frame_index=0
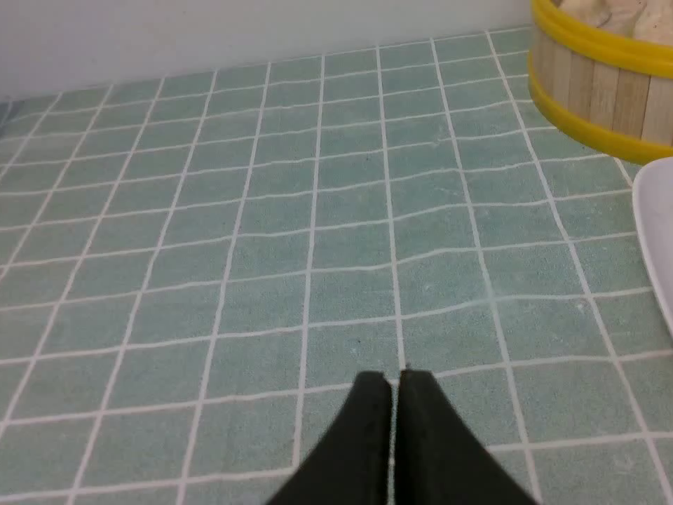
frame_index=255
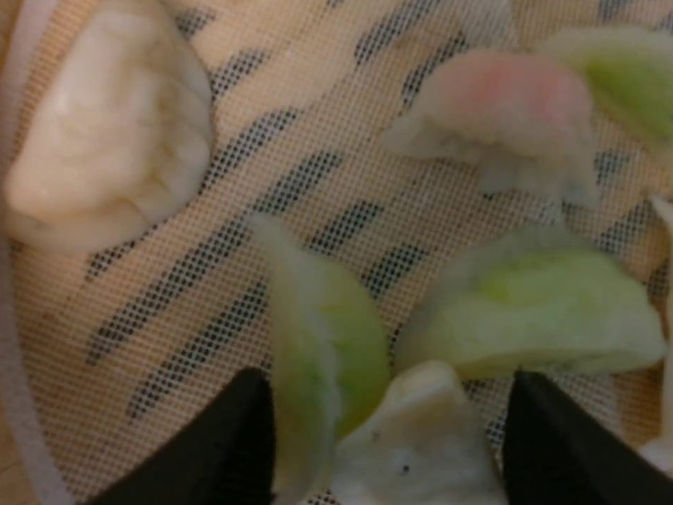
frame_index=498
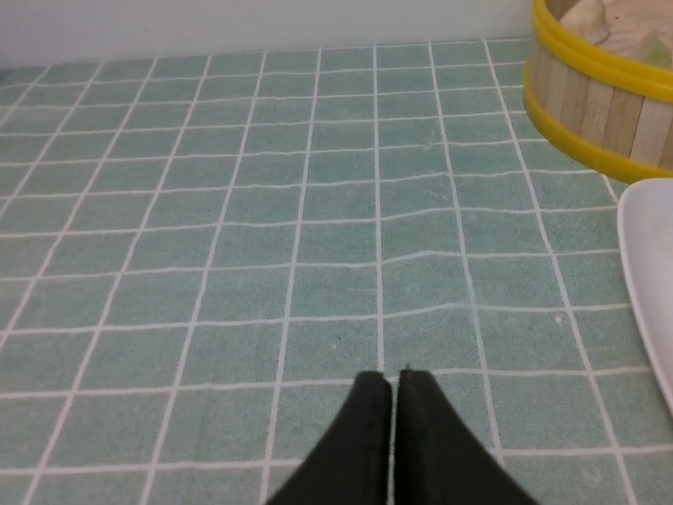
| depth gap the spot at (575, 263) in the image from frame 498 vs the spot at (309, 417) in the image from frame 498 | 5.8 cm |
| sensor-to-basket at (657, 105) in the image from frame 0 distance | 34.7 cm |
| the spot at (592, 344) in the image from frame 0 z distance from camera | 27.8 cm |
